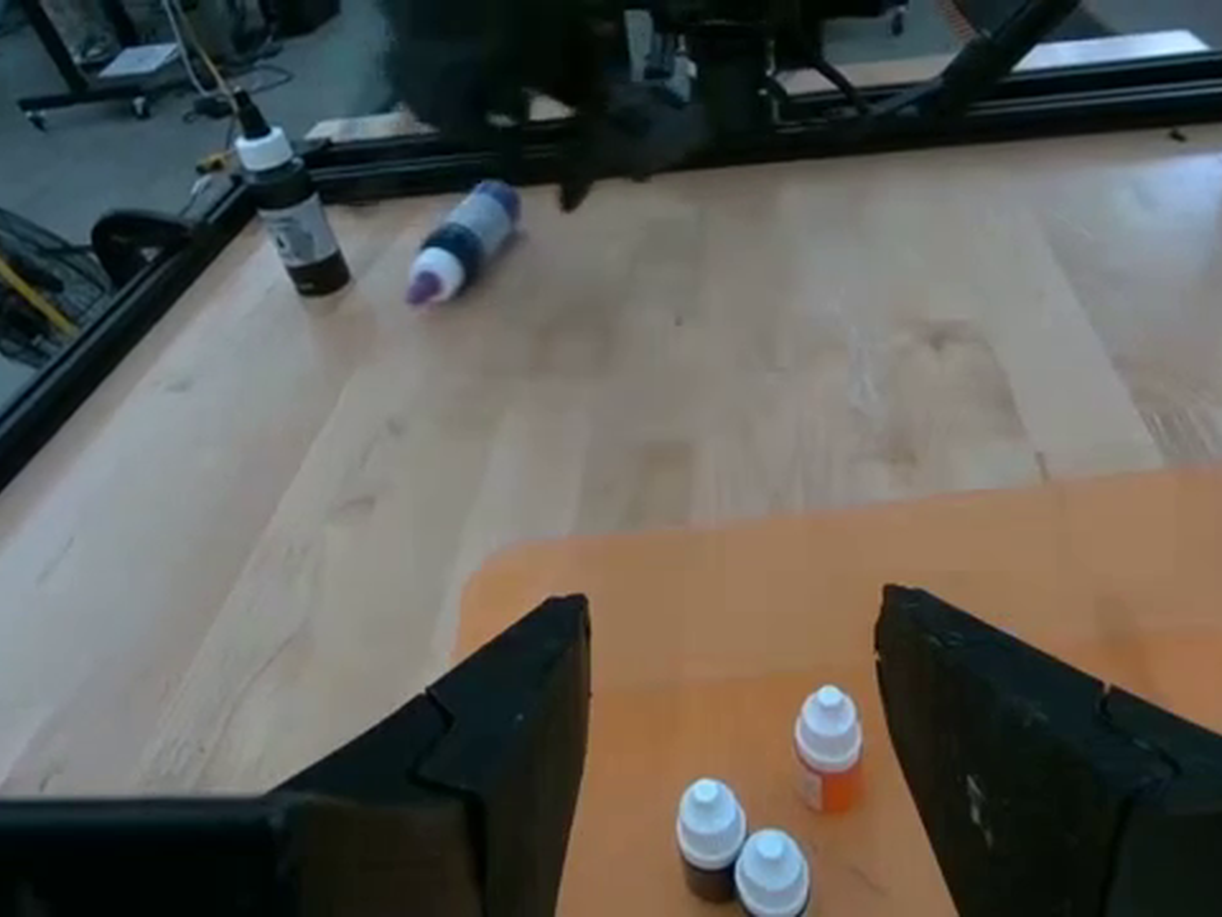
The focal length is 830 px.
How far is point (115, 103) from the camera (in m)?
3.86
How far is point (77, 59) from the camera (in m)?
3.89
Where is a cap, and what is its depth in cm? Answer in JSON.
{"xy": [772, 869], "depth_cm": 19.3}
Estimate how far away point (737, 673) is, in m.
0.28
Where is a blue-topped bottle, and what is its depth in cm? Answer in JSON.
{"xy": [467, 243], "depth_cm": 49.2}
